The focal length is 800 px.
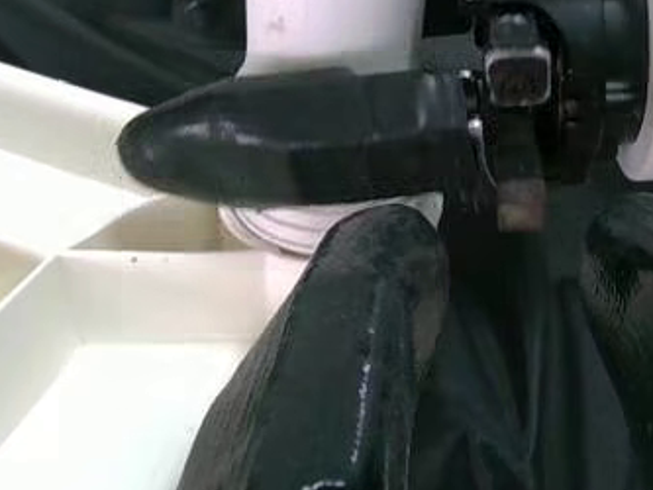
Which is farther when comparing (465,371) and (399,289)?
(465,371)

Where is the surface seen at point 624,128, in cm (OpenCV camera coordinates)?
(5.3, -2.0, 13.5)

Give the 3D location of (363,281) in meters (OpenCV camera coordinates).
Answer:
(0.004, 0.003, 0.077)

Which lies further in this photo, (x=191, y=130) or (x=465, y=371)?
(x=465, y=371)

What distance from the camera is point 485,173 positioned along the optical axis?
0.130 metres

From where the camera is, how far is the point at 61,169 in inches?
7.85

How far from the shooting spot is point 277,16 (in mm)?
134

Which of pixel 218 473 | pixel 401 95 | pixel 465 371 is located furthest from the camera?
pixel 465 371

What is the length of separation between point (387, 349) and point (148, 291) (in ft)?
0.316

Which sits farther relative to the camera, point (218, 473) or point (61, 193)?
point (61, 193)

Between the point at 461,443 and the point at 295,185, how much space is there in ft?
0.259

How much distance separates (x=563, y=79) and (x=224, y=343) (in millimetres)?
81

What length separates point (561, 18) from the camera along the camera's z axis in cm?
12.6

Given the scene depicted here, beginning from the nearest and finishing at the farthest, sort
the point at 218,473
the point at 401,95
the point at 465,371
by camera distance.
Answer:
the point at 218,473
the point at 401,95
the point at 465,371

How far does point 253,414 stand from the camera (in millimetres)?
65

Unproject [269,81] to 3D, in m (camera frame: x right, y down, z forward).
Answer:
(-0.009, -0.026, 0.130)

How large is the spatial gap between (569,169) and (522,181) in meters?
0.018

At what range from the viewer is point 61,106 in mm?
191

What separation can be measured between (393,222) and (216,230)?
81 mm

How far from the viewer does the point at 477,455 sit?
0.175 metres

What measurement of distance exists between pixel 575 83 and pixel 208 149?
0.201 feet

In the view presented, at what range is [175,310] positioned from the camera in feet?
0.523

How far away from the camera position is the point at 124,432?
0.493 ft
